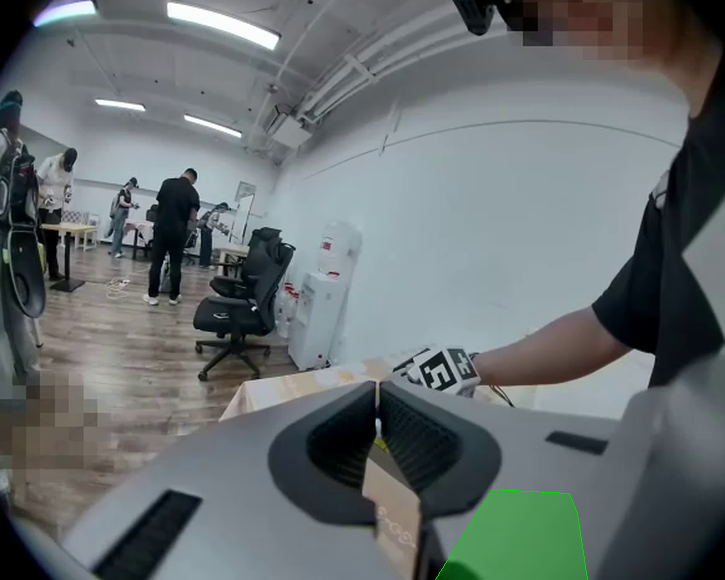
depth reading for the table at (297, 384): 41 centimeters
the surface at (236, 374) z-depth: 124 centimeters
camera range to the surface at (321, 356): 165 centimeters
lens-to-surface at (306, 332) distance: 149 centimeters
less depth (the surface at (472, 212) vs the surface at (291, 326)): the surface at (472, 212)
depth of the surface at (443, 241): 104 centimeters
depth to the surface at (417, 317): 112 centimeters
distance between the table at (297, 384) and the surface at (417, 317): 87 centimeters
